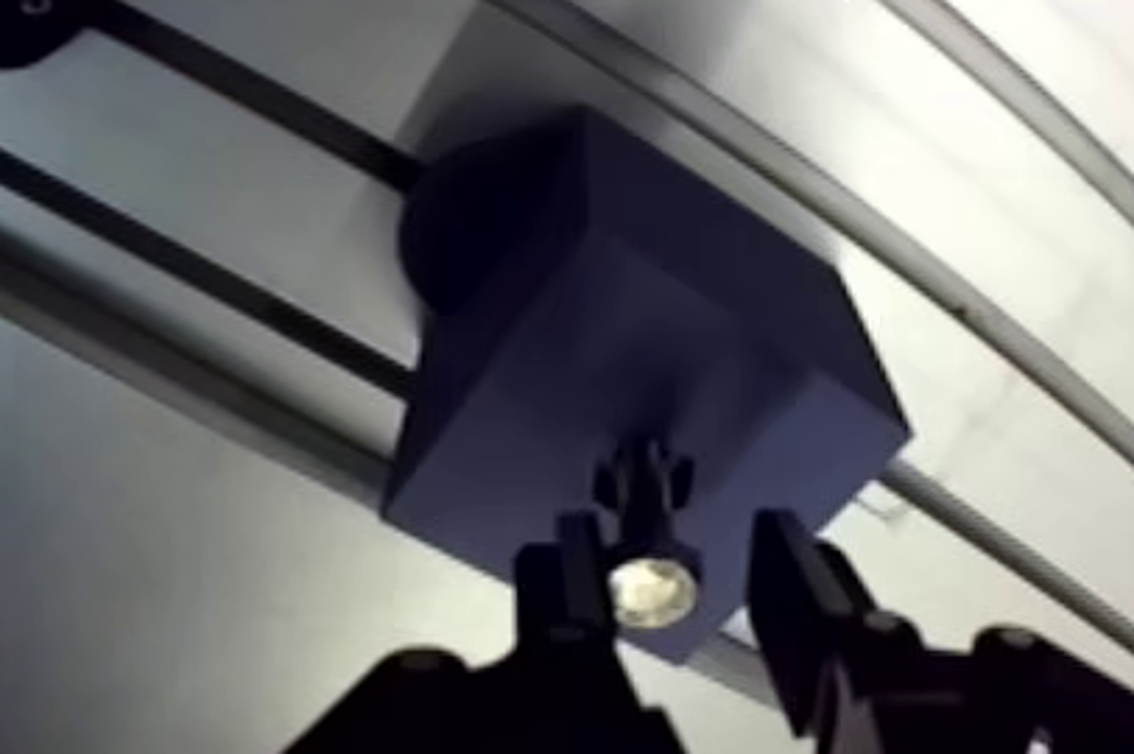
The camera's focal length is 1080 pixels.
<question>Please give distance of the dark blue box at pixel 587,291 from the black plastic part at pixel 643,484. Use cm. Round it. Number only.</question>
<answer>4</answer>
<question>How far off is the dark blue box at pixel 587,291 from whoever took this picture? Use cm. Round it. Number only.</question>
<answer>18</answer>
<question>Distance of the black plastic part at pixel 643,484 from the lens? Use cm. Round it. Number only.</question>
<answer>19</answer>
